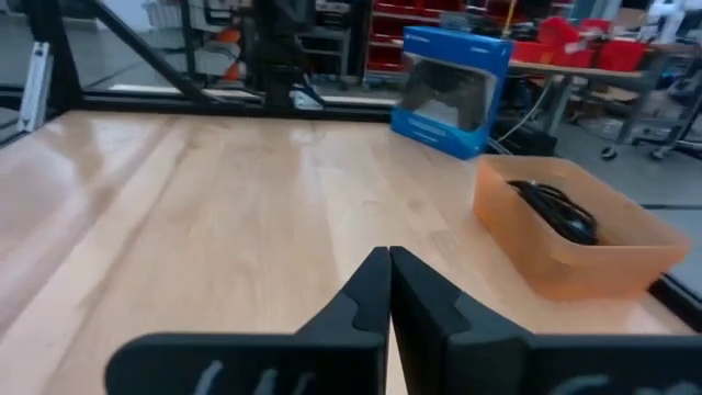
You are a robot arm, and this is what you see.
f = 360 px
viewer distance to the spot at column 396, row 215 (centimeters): 41.8
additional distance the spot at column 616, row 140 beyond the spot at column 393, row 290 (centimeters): 313.4
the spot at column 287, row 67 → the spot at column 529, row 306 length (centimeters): 55.0
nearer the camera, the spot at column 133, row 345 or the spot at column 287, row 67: spot at column 133, row 345
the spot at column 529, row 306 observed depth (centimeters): 30.7
